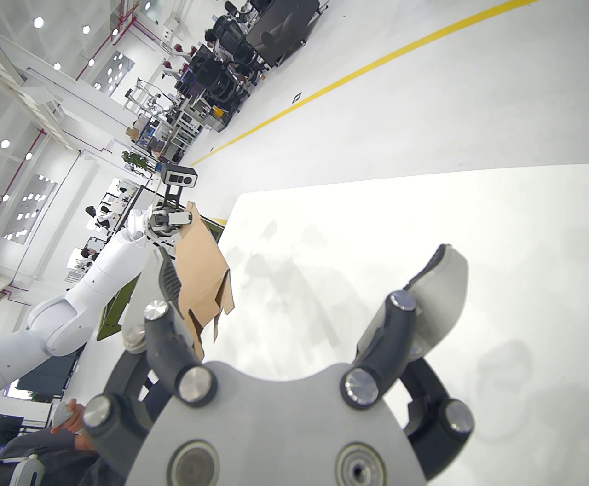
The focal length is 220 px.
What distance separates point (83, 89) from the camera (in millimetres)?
4716

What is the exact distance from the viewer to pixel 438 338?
7.3cm

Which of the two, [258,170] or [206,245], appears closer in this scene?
[206,245]

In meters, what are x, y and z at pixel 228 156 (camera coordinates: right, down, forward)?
(-0.896, -1.127, 3.387)

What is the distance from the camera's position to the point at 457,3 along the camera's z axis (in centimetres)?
129.9

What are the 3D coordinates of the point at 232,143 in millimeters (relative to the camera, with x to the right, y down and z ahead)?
(-868, -1374, 3502)

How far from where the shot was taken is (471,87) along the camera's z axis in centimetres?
100.7

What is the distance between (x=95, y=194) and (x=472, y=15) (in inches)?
305.47

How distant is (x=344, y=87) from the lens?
1.874 metres

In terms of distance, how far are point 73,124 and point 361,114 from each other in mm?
7728

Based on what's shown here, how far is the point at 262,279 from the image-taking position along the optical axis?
1.818 feet

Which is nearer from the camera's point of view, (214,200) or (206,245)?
(206,245)

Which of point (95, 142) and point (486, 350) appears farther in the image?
point (95, 142)

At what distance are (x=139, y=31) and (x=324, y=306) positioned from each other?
8.285m

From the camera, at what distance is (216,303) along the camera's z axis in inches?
11.49

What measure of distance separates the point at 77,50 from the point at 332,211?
761.3 cm

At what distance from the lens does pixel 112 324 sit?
939mm

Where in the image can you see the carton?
(200, 262)
